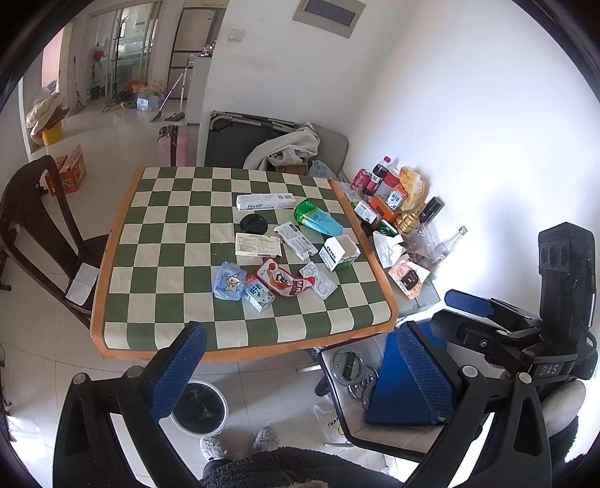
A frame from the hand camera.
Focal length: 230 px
the blue packet at <230, 280> depth	543 mm
the blue packet at <230, 280> grip opening	73 mm
